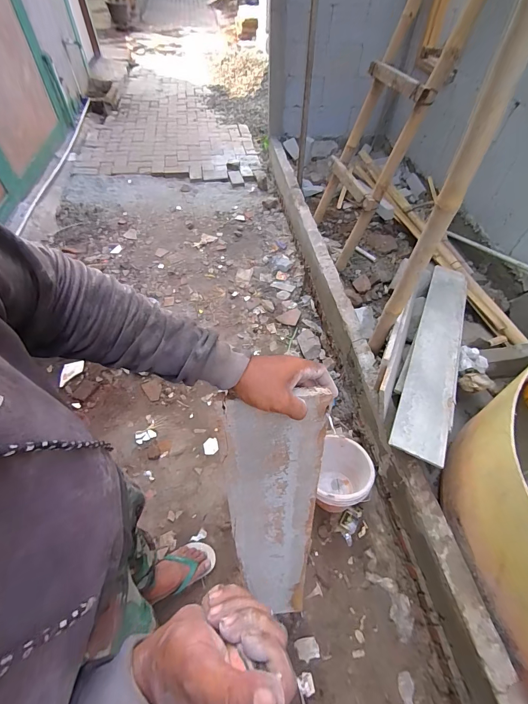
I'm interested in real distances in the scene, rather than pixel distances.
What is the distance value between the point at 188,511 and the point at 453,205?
136.2cm

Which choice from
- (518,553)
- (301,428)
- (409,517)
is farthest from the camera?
(409,517)

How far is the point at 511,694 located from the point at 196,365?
3.645 ft

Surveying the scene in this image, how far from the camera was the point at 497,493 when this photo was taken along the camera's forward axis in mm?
813

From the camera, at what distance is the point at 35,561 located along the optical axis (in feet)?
0.799

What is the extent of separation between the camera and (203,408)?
1.542 metres

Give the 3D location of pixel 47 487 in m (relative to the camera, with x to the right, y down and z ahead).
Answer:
(-0.165, 0.101, 0.263)

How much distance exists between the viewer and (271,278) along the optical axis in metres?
2.072

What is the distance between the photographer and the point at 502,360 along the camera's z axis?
1387mm

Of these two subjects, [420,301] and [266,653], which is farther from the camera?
[420,301]

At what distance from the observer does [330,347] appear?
168.7 centimetres

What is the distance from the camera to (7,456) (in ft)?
0.704

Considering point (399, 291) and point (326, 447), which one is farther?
point (326, 447)

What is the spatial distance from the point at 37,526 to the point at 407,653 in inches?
50.93

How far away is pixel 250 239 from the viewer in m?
2.278

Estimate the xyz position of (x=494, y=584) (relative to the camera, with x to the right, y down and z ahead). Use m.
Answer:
(0.580, 0.578, 0.829)

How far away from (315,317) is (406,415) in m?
0.892

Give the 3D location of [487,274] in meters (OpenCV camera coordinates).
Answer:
(1.391, -0.488, 1.924)

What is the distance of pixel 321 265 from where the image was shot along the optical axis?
5.649 ft

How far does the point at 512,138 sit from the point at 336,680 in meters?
2.561

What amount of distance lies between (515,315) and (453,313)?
53.5 cm

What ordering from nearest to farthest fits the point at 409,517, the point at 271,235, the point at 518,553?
the point at 518,553, the point at 409,517, the point at 271,235

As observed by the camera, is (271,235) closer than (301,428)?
No
